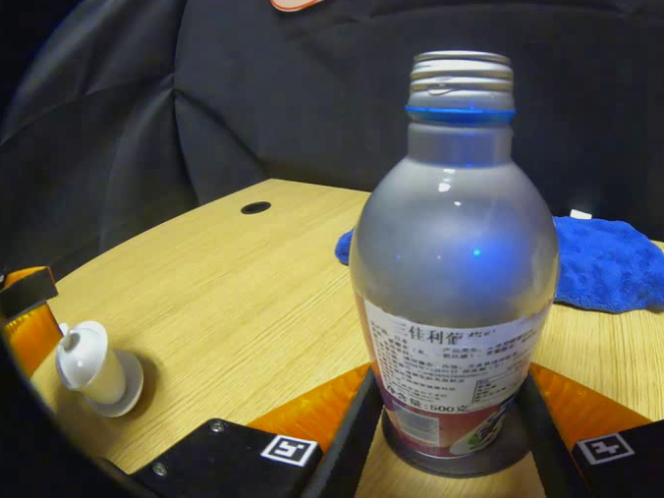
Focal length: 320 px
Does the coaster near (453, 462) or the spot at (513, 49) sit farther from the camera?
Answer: spot at (513, 49)
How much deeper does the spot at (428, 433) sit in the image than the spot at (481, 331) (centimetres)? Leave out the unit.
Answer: 4.3
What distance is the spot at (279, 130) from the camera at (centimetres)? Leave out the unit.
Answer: 55.3
